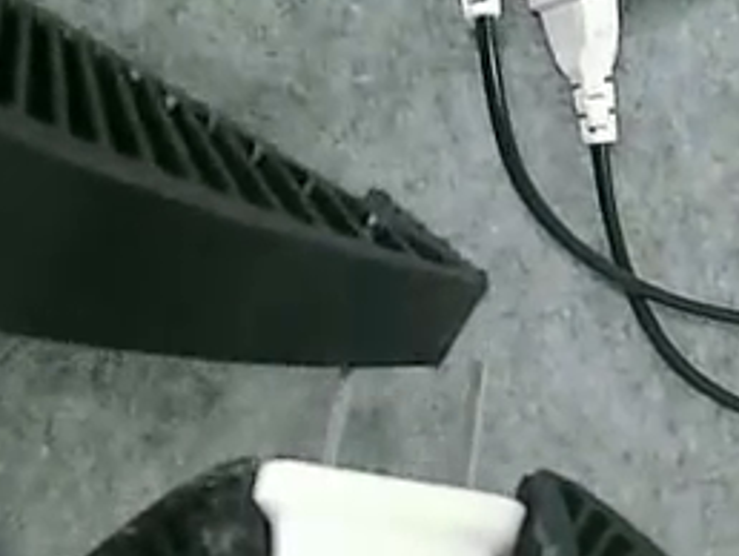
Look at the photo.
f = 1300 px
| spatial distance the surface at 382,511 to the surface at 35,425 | 16.3 cm. |
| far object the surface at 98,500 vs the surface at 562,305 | The surface at 562,305. |
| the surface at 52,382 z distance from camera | 27.0 cm. |
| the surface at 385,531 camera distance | 12.0 cm. |
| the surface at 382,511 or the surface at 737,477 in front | The surface at 382,511. |
